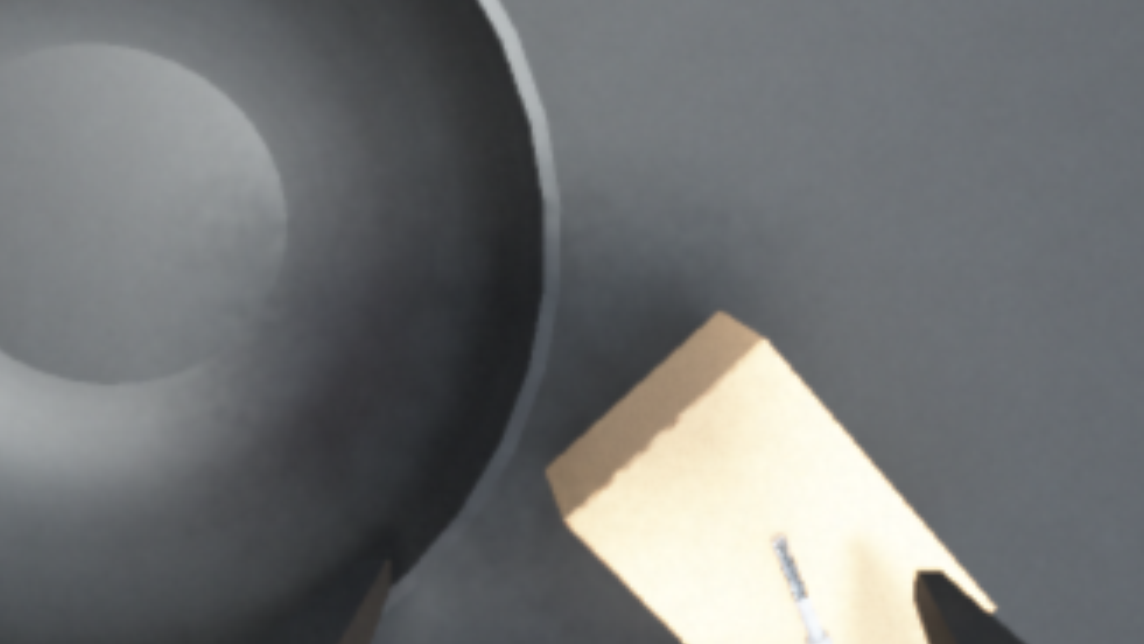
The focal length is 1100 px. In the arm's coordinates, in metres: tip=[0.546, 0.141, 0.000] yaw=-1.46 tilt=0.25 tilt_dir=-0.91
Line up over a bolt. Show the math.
Bolt: pixel (799, 596)
Where the gripper would land: (574, 428)
Gap right in the picture: about 0.045 m
Gap up in the picture: about -0.029 m
Picture right, in the arm's axes = (cos(yaw), sin(yaw)) = (cos(-1.46), sin(-1.46)) = (0.111, -0.994)
Picture up, in the arm's axes = (-sin(yaw), cos(yaw)) = (0.994, 0.111)
Move = gap right * picture right + gap up * picture up = 0.045 * (0.111, -0.994) + (-0.029) * (0.994, 0.111) = (-0.024, -0.048) m
Goal = tip + move = (0.546, 0.141) + (-0.024, -0.048) = (0.522, 0.093) m
Distance to move = sqrt((-0.024)^2 + (-0.048)^2) = 0.054 m
Lined up before the move (within 0.02 m)? 0.054 >= 0.02, so no
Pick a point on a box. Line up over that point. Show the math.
Box: pixel (711, 523)
Where the gripper would land: (574, 428)
Gap right in the picture: about 0.025 m
Gap up in the picture: about -0.013 m
Picture right, in the arm's axes = (cos(yaw), sin(yaw)) = (cos(-1.46), sin(-1.46)) = (0.111, -0.994)
Picture up, in the arm's axes = (-sin(yaw), cos(yaw)) = (0.994, 0.111)
Move = gap right * picture right + gap up * picture up = 0.025 * (0.111, -0.994) + (-0.013) * (0.994, 0.111) = (-0.010, -0.026) m
Goal = tip + move = (0.546, 0.141) + (-0.010, -0.026) = (0.536, 0.115) m
Distance to move = sqrt((-0.010)^2 + (-0.026)^2) = 0.028 m
Lined up before the move (within 0.02 m)? 0.028 >= 0.02, so no
